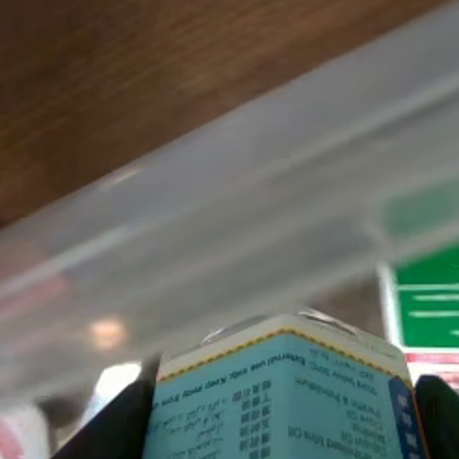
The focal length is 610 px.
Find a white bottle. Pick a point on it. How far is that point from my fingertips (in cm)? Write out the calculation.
Where the fingertips would meet: at (285, 409), depth ≈ 9.5 cm
White bottle: at (283, 437), depth ≈ 7.0 cm
Ahead = object depth − fingertip depth = 7.0 − 9.5 = -2.5 cm
Right of the fingertips ≈ 0.0 cm
Down from the fingertips ≈ -0.6 cm
Straight-line distance = √(ahead² + right² + down²) = √((-2.5)² + 0.0² + (-0.6)²) = 2.6 cm
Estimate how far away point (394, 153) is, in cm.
14.2
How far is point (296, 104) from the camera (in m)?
0.140
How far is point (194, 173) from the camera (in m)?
0.150
